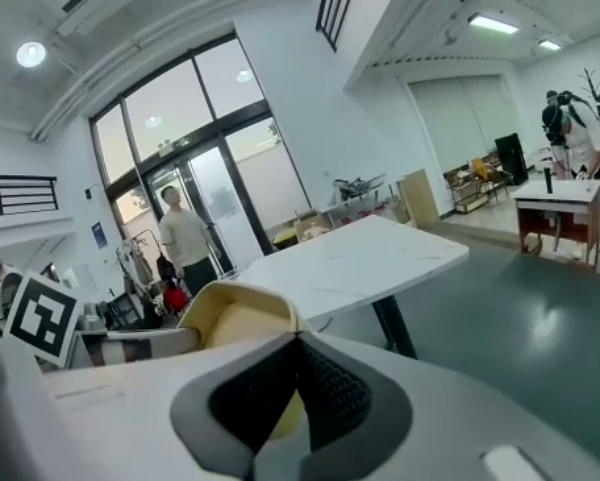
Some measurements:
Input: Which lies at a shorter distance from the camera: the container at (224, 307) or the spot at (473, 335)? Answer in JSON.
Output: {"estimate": "container at (224, 307)"}
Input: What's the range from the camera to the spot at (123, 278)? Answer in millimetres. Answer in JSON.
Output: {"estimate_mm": 2940}
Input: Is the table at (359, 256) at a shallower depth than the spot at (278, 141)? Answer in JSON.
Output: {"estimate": true}
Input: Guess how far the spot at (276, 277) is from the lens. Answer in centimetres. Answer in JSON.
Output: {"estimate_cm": 67.9}
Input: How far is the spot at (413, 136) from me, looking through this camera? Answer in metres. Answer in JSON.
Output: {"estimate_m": 2.831}
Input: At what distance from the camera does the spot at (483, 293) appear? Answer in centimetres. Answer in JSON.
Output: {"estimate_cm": 101.1}
